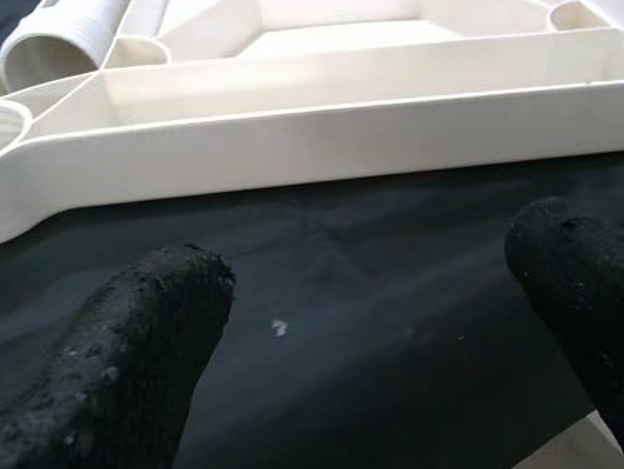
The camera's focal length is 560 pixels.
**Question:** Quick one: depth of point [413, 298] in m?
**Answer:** 0.184 m

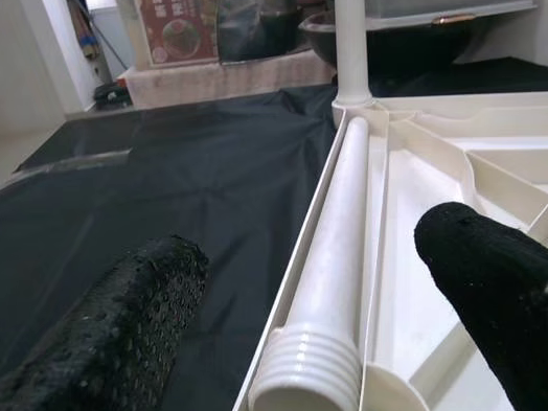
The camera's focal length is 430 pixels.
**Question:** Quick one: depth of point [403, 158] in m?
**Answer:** 0.422 m

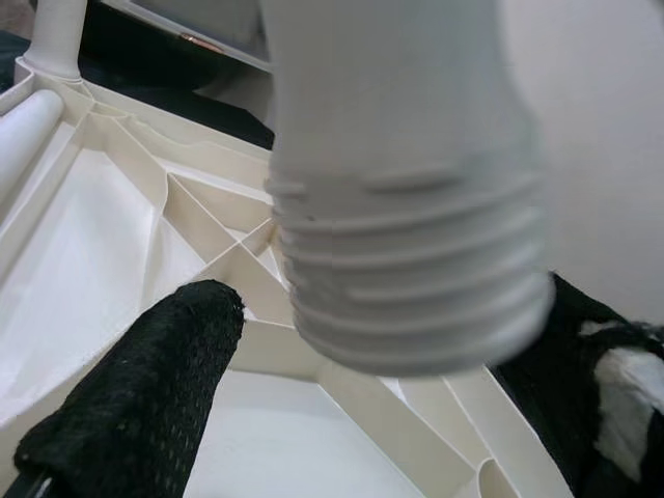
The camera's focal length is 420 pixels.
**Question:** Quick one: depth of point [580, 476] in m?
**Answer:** 0.065 m

